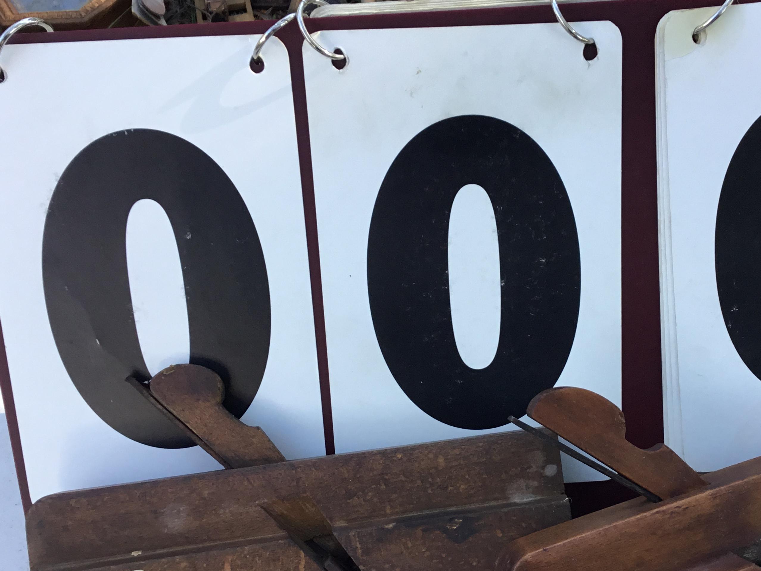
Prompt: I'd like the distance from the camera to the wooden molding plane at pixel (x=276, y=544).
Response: 35.5cm.

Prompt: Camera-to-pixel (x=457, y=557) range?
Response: 35.8cm.

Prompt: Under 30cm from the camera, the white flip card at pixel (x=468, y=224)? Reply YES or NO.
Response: NO.

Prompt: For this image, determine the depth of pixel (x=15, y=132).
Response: 37.3cm.

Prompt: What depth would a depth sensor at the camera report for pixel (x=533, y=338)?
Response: 39.5cm.

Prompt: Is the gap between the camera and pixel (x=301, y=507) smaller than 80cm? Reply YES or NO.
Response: YES.

